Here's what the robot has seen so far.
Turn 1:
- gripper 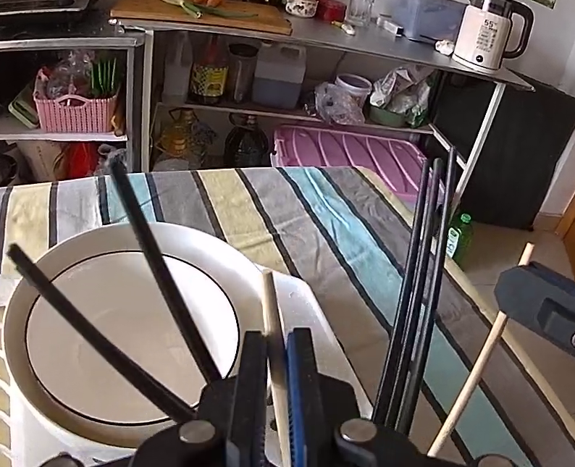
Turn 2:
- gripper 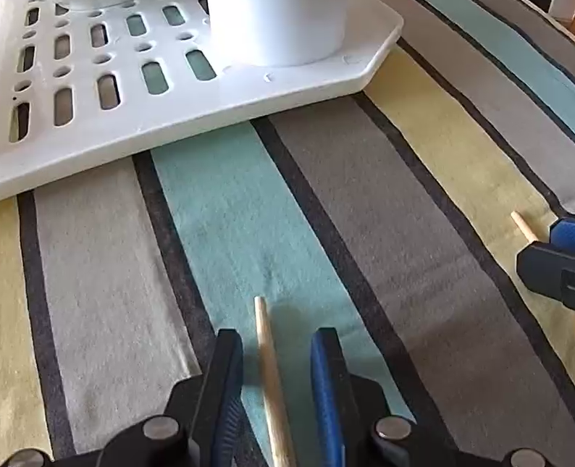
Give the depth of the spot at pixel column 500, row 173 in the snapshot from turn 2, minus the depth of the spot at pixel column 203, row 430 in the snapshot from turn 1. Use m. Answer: 0.10 meters
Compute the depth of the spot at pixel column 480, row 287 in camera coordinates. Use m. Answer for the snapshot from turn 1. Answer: 1.52 meters
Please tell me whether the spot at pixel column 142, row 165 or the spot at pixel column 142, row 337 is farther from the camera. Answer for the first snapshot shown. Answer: the spot at pixel column 142, row 165
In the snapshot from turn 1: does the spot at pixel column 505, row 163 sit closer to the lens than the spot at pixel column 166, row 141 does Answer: nope
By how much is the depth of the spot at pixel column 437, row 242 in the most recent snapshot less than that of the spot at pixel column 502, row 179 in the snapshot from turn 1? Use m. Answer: 1.56 meters
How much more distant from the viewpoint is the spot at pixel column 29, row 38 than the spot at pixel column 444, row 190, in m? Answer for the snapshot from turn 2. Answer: 0.05 meters
